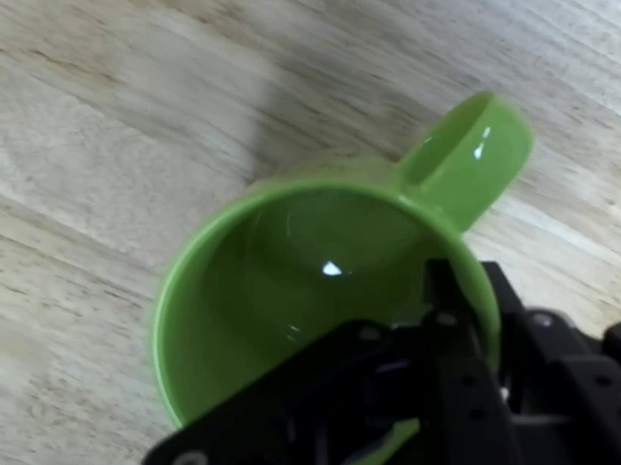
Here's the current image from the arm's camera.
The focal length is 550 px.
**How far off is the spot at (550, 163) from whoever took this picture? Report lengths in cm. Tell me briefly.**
Approximately 22.9 cm.

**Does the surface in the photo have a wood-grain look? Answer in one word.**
Yes

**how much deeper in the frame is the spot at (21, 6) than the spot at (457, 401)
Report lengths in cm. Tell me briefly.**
14.0 cm farther.

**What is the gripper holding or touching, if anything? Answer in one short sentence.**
The gripper has its black jaws on either side of the green mug's rim.

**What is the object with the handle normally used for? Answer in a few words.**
Drinking hot drinks

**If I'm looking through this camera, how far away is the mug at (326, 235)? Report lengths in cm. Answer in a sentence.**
It's 22.4 cm away.

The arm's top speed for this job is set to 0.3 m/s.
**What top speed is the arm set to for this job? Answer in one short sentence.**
The arm's top speed is set to 0.3 m/s.

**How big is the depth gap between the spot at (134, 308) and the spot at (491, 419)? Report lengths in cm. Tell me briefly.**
Around 16.9 cm deeper.

